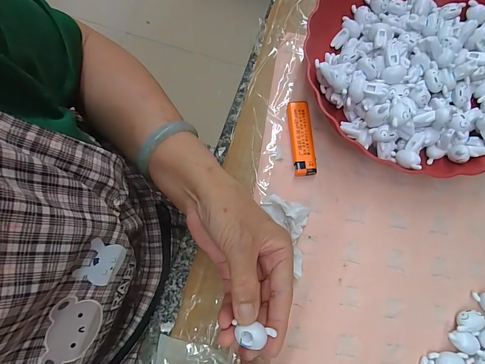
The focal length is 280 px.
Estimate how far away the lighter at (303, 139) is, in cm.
30.1
